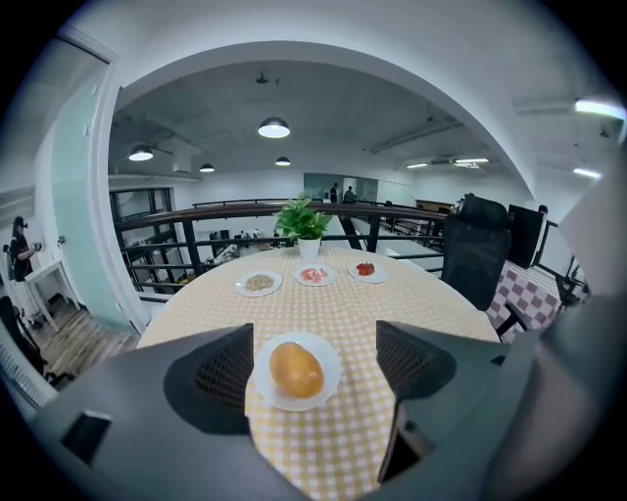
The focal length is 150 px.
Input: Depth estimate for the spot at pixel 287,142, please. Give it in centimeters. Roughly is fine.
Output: About 506 cm
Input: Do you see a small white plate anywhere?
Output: Yes
